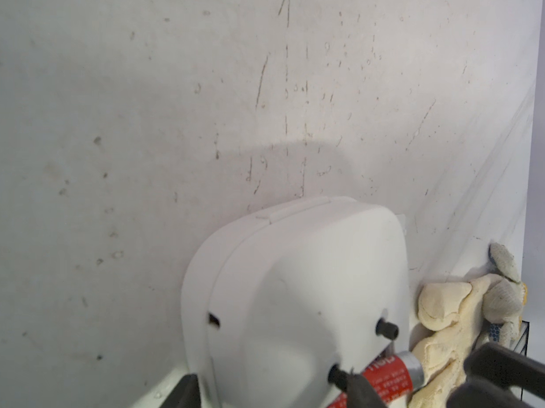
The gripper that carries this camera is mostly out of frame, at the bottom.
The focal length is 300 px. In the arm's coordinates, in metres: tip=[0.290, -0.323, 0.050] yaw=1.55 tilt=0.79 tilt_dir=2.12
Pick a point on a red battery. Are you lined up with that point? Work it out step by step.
Red battery: pixel (385, 376)
Where the gripper would land if lowered straight down: (276, 391)
Offset right in the image: about 0.045 m
Offset up in the image: about -0.007 m, ignoring height (the point only appears above the landing spot because of the viewpoint)
Image right, in the arm's axes = (cos(yaw), sin(yaw)) = (cos(1.55), sin(1.55)) = (0.021, 1.000)
Image up, in the arm's axes = (-sin(yaw), cos(yaw)) = (-1.000, 0.021)
Move = offset right * image right + offset up * image up = 0.045 * (0.021, 1.000) + (-0.007) * (-1.000, 0.021) = (0.008, 0.045) m
New position = tip + move = (0.290, -0.323) + (0.008, 0.045) = (0.298, -0.278) m
Distance to move = sqrt(0.008^2 + 0.045^2) = 0.046 m
Lined up (within 0.02 m)? 0.046 >= 0.02, so no
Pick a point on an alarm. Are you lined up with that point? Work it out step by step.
Alarm: pixel (294, 284)
Where the gripper would land if lowered straight down: (276, 391)
Offset right in the image: about -0.001 m
Offset up in the image: about 0.035 m
Image right, in the arm's axes = (cos(yaw), sin(yaw)) = (cos(1.55), sin(1.55)) = (0.021, 1.000)
Image up, in the arm's axes = (-sin(yaw), cos(yaw)) = (-1.000, 0.021)
Move = offset right * image right + offset up * image up = -0.001 * (0.021, 1.000) + 0.035 * (-1.000, 0.021) = (-0.035, 0.000) m
New position = tip + move = (0.290, -0.323) + (-0.035, 0.000) = (0.255, -0.323) m
Distance to move = sqrt((-0.035)^2 + 0.000^2) = 0.035 m
Lined up (within 0.02 m)? 0.035 >= 0.02, so no
